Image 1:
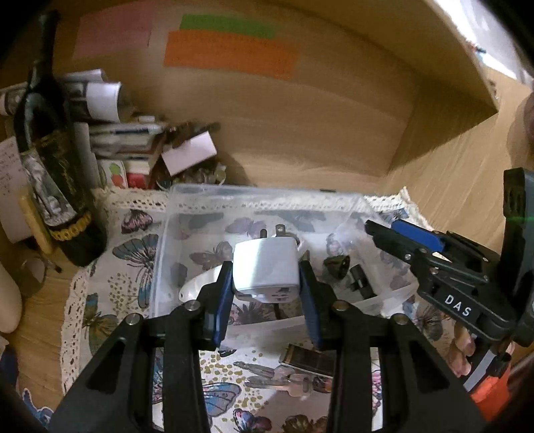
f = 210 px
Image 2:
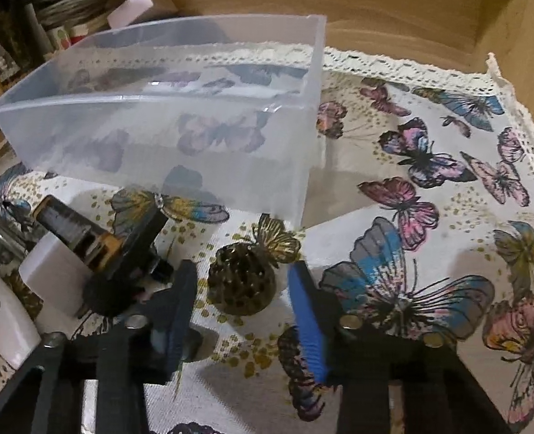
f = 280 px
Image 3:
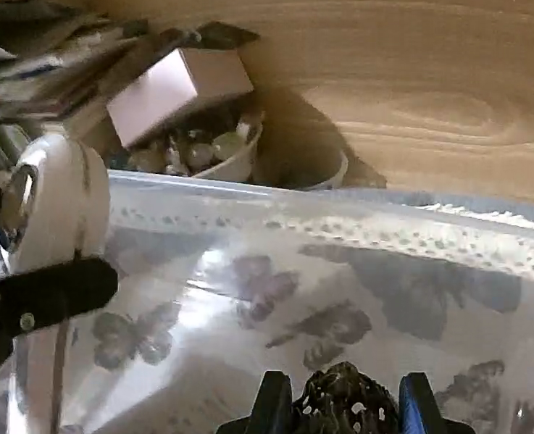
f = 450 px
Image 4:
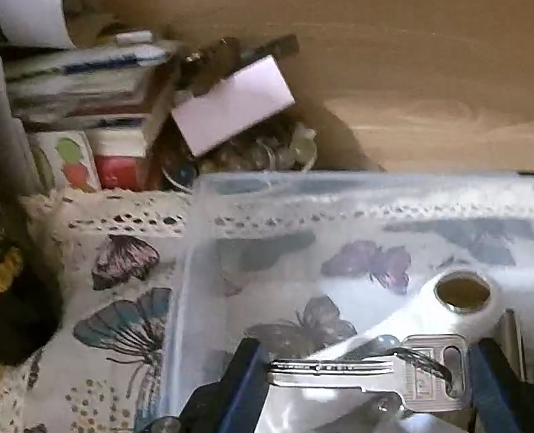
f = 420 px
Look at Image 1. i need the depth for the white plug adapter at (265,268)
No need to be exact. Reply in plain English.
Approximately 11 centimetres.
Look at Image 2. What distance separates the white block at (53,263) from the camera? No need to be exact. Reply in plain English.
The white block at (53,263) sits about 10 centimetres away.
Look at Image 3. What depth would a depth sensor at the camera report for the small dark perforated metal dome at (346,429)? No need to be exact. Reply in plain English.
It's 10 centimetres away.
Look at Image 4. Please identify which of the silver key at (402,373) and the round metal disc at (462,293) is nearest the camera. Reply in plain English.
Looks like the silver key.
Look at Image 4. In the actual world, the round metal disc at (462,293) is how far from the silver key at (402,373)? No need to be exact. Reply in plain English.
Just about 9 centimetres.
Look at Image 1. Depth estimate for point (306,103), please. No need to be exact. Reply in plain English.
Roughly 32 centimetres from the viewpoint.
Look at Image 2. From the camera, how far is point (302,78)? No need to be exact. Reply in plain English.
Its depth is about 26 centimetres.
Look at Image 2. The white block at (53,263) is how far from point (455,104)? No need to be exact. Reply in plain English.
36 centimetres
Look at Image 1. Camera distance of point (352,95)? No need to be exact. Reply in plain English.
I'd say 32 centimetres.
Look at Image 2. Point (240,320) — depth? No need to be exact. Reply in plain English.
Roughly 12 centimetres.
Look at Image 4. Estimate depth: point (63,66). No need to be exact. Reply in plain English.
Its depth is about 20 centimetres.
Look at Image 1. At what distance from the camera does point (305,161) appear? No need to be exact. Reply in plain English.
Maybe 40 centimetres.
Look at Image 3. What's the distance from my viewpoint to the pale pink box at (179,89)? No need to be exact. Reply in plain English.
That's 26 centimetres.
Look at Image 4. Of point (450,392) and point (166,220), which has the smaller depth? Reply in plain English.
Point (450,392), I think.
